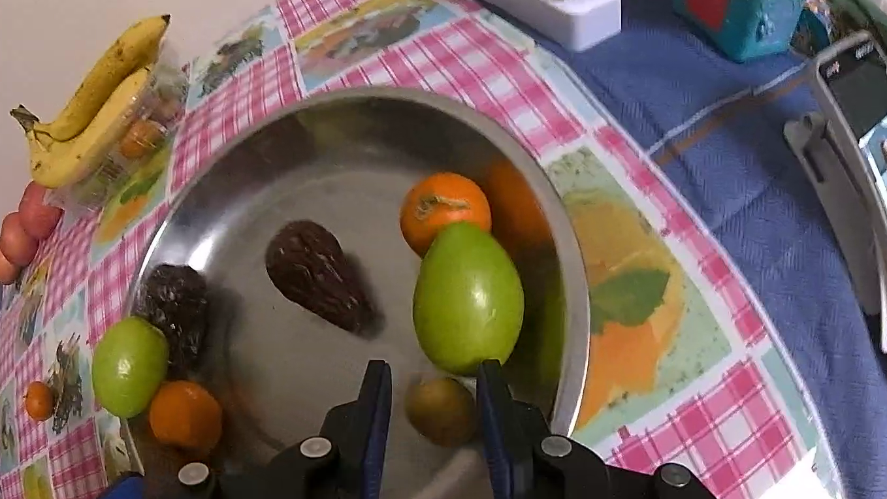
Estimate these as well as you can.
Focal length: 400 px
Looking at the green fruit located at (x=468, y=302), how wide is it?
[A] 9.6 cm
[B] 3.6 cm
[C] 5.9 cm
B
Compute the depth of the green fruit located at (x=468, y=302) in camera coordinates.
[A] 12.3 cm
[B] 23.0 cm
A
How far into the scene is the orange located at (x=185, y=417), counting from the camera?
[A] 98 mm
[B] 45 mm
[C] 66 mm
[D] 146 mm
D
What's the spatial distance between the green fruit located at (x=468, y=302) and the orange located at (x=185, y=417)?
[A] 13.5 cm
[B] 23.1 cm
A
